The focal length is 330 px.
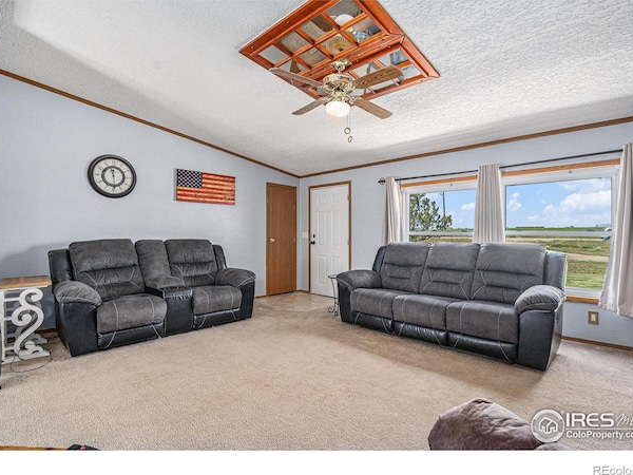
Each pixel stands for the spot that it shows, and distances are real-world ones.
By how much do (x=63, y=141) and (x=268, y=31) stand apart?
306 cm

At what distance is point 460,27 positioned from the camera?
2192mm

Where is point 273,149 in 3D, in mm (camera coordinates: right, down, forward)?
(-660, -1363, 5061)

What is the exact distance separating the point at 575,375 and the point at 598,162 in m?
2.22

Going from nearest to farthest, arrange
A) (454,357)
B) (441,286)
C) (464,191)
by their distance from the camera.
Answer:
(454,357), (441,286), (464,191)

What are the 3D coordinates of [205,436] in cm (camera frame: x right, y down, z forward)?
(-61, 110, 182)

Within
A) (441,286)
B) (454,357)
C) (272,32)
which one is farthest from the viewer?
(441,286)

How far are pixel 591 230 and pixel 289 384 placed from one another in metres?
3.55

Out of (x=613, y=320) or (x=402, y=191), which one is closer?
(x=613, y=320)

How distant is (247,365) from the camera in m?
2.80

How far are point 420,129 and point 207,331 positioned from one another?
3.46 metres

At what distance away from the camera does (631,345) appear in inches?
123

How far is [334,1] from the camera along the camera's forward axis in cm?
204

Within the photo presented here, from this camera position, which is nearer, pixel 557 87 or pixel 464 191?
pixel 557 87

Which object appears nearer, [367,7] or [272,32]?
[367,7]

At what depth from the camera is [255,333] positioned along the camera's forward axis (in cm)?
372

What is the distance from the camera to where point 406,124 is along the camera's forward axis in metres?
3.79

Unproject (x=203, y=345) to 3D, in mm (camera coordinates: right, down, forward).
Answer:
(-1143, 1091, 3314)

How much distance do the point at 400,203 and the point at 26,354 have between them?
465 cm

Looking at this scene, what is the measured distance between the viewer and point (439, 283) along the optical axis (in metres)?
3.74

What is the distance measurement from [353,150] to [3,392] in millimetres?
4420

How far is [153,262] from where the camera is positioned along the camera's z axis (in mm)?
4099

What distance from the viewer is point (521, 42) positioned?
2.27m
